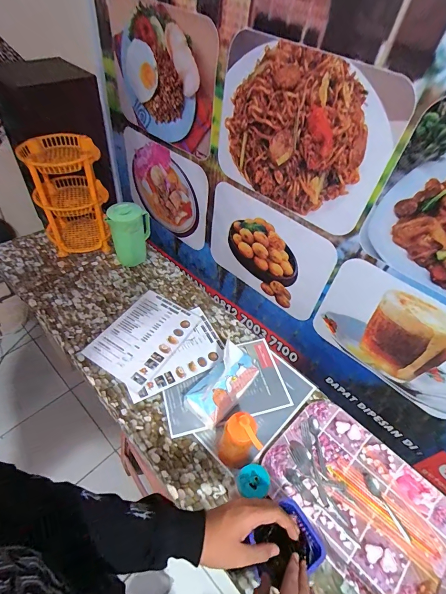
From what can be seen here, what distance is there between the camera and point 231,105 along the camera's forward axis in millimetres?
1052

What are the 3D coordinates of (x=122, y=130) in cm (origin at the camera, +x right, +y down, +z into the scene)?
(-48.6, -80.1, 154.3)

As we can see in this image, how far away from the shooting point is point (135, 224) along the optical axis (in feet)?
3.344

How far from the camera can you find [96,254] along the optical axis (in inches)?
45.19

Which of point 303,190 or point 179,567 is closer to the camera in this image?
point 303,190

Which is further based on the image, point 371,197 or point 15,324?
point 15,324

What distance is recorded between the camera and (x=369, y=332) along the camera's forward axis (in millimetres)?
1133

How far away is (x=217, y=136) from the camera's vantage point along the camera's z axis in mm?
1149

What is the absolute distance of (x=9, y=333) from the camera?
1.707m

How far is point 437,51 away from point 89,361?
1067 millimetres

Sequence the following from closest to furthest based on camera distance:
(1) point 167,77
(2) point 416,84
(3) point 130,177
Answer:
(2) point 416,84 → (1) point 167,77 → (3) point 130,177

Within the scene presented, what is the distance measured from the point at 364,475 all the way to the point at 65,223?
1.264m

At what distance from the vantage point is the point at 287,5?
0.824 m

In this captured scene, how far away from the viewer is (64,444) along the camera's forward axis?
1481 mm

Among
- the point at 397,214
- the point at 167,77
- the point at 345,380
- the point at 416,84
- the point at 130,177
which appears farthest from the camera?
the point at 130,177

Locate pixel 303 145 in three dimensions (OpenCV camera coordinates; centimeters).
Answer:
(23.6, -44.2, 94.4)

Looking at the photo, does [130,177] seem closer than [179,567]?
No

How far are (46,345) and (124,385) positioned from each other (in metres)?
1.205

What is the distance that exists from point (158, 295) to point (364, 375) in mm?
869

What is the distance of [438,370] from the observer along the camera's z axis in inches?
40.58

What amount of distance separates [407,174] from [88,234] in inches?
41.53

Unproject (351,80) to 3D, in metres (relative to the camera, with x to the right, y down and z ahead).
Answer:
(0.312, -0.525, 0.790)

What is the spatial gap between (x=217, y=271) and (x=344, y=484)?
43.23 inches
